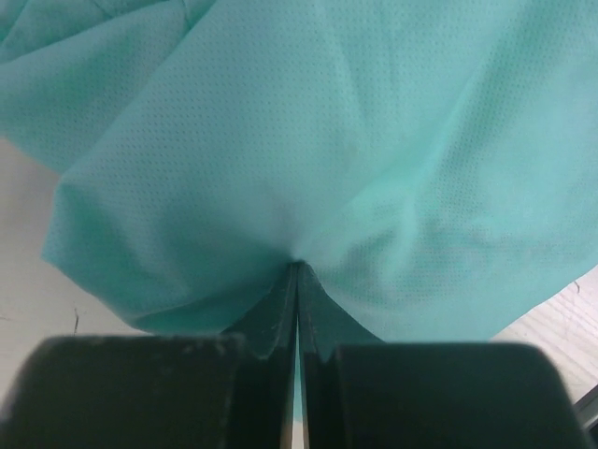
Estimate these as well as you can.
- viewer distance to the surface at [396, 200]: 14.9cm.
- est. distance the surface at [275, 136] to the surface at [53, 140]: 7.1cm.
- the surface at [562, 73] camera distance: 12.7cm.
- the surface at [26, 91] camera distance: 10.6cm.
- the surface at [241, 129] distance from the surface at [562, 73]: 11.4cm.
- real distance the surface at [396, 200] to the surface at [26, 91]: 13.0cm.
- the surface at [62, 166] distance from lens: 12.0cm.
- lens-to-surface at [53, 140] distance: 11.6cm.
